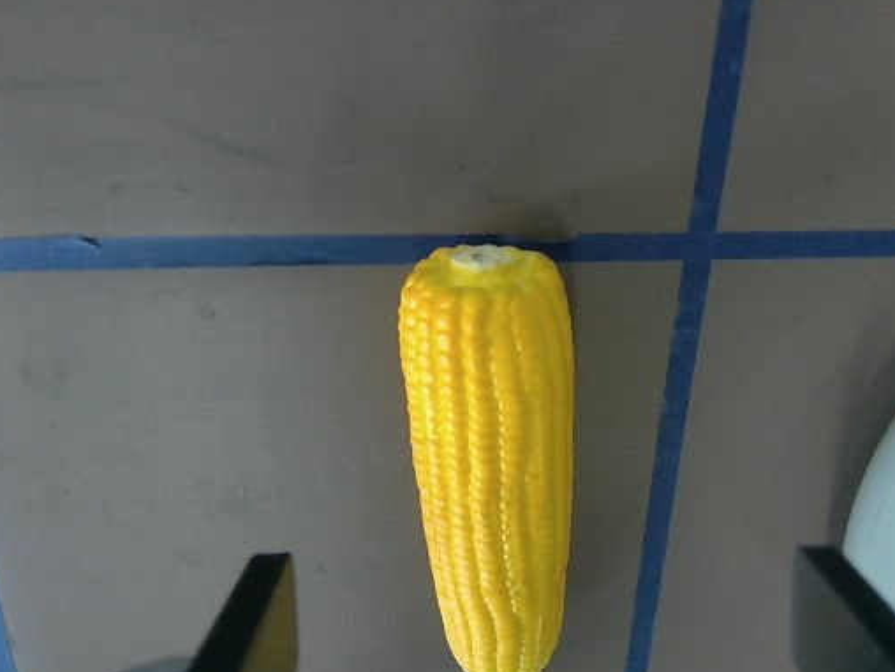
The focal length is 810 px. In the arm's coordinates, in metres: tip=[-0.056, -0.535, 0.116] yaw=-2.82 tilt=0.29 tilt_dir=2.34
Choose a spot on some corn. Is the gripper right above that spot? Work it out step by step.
Corn: at (487, 344)
Going straight down, the gripper lands at: (485, 393)
Gap right in the image ≈ 0.001 m
Gap up in the image ≈ 0.013 m
Image right, in the arm's axes = (cos(yaw), sin(yaw)) = (cos(-2.82), sin(-2.82)) = (-0.949, -0.316)
Image up, in the arm's axes = (-sin(yaw), cos(yaw)) = (0.316, -0.949)
Move = gap right * image right + gap up * image up = 0.001 * (-0.949, -0.316) + 0.013 * (0.316, -0.949) = (0.003, -0.013) m
Goal = tip + move = (-0.056, -0.535) + (0.003, -0.013) = (-0.053, -0.548) m
Length of the move = sqrt(0.003^2 + (-0.013)^2) = 0.013 m
Lined up (within 0.02 m)? 0.013 < 0.02, so yes
